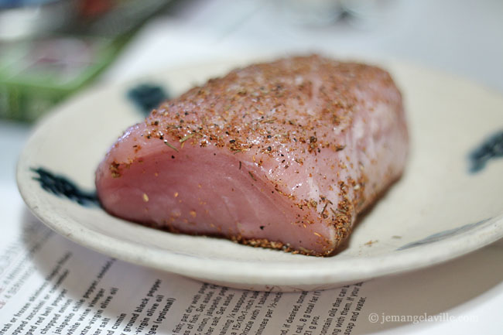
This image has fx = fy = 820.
1. What's the z-distance of the seasoned fish fillet from the camera? Give it in cm.
33.8 centimeters
